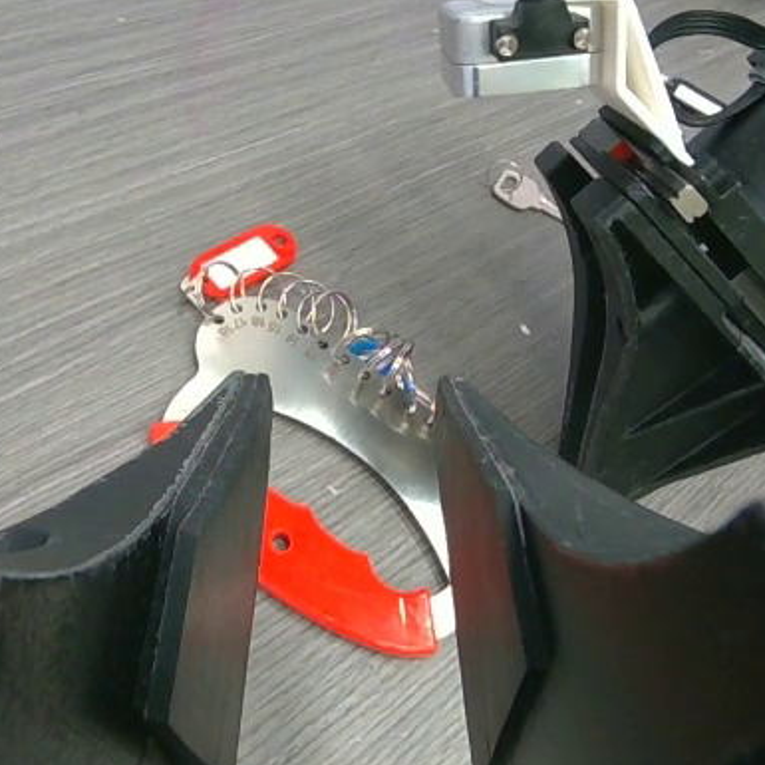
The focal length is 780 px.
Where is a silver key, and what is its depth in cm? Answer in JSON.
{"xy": [515, 187], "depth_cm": 38.2}
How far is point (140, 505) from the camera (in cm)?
8.6
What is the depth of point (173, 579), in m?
0.07
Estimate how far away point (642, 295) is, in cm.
22.5
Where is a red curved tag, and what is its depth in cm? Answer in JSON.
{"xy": [330, 583], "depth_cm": 24.9}
